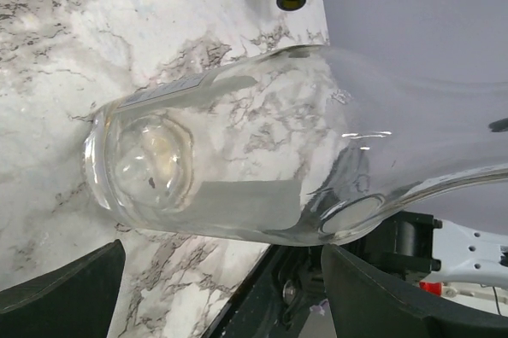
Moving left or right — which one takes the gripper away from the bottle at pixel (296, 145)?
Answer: left
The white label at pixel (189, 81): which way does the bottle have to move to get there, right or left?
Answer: left
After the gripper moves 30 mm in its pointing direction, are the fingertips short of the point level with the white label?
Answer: yep
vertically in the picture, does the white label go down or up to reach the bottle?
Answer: down
